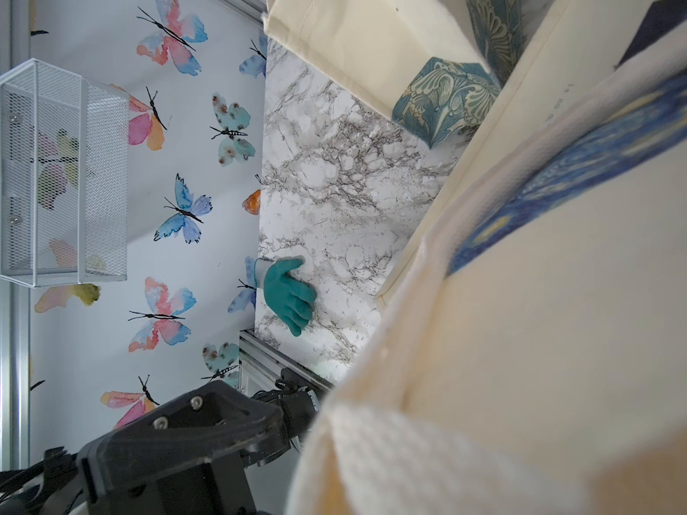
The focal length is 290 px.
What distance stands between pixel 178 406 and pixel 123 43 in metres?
0.670

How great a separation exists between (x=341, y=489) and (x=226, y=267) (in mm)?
715

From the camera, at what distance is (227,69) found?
2.189ft

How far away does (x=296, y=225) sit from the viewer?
0.580 metres

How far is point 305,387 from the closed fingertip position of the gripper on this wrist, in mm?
481

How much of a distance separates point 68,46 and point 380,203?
1.908ft

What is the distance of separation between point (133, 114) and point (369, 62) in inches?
22.66

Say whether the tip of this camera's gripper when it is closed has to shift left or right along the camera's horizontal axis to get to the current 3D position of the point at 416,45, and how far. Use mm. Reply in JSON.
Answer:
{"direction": "right", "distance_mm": 48}

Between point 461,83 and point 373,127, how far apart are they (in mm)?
208

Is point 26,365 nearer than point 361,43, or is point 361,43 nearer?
point 361,43

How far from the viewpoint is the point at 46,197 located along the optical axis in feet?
1.534

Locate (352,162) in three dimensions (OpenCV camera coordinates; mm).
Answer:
(16, -145, 469)

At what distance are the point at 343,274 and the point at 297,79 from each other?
38.1 cm

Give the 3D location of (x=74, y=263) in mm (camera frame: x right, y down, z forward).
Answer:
(-470, 9, 512)

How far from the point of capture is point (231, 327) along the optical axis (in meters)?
0.742

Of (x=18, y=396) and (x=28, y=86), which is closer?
(x=28, y=86)

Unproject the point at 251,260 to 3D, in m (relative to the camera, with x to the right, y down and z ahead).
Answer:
(-0.240, 0.006, 0.761)

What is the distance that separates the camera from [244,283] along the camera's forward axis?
756mm

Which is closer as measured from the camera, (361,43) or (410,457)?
(410,457)

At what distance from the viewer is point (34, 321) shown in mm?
492

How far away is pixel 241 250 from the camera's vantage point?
2.428 ft

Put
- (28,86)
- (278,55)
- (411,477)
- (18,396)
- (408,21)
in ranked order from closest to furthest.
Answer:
(411,477), (408,21), (28,86), (18,396), (278,55)

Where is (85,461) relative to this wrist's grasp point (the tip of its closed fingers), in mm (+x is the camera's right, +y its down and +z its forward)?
(-116, 33, 34)

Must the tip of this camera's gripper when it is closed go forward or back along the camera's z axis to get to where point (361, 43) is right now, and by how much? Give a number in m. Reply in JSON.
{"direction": "forward", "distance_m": 0.086}

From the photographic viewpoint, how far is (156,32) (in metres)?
0.569

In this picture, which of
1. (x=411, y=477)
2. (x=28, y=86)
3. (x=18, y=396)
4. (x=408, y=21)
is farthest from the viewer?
(x=18, y=396)

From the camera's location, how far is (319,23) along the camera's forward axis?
0.162 meters
